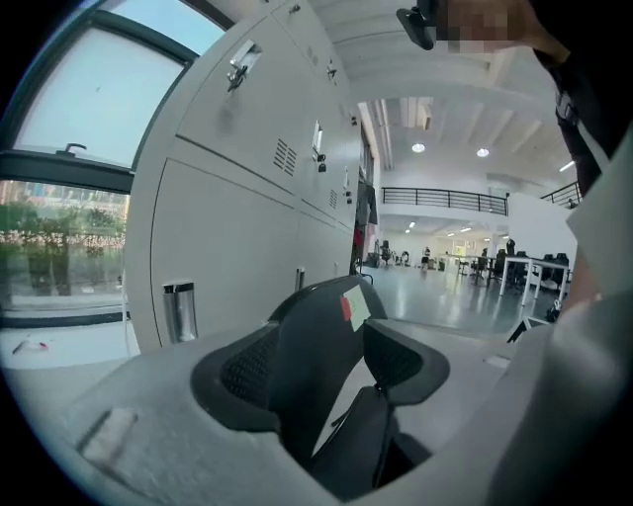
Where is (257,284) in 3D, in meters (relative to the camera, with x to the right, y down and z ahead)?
(-0.117, 0.068, 0.264)

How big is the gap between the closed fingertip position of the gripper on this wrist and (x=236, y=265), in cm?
18.3

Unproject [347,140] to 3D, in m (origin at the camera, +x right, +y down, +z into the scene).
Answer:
(0.137, -0.533, 0.640)

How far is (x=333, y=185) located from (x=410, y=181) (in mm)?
7104

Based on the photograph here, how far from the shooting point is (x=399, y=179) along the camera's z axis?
6007 mm

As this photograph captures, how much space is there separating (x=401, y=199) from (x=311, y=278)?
23.410 ft

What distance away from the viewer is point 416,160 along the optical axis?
5.43 metres

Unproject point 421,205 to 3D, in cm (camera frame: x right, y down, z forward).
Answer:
(436.2, -184.3, 554.2)

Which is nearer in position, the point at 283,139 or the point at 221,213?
the point at 221,213

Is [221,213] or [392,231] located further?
[392,231]

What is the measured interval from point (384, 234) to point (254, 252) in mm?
6818

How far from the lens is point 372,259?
16.326 ft

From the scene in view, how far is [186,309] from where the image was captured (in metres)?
0.15

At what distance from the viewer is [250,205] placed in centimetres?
23.2

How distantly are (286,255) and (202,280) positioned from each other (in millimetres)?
188

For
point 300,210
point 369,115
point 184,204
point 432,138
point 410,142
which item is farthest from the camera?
point 410,142

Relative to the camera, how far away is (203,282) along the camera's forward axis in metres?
0.17

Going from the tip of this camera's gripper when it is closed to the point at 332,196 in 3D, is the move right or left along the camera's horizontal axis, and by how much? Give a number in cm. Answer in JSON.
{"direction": "right", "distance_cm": 4.1}

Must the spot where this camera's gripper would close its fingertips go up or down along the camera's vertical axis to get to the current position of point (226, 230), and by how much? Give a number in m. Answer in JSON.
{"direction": "up", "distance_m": 0.079}

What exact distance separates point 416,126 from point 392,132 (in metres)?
1.00

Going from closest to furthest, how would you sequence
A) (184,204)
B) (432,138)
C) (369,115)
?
(184,204) < (369,115) < (432,138)

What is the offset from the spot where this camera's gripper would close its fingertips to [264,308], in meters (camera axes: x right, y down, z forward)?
(-0.122, 0.072, 0.174)

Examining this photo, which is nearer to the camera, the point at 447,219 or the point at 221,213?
the point at 221,213

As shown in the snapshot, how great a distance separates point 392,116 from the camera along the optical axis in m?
3.84

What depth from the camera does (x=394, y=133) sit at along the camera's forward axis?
477.1cm

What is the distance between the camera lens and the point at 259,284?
0.884 feet

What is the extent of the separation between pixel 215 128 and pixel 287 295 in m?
0.35
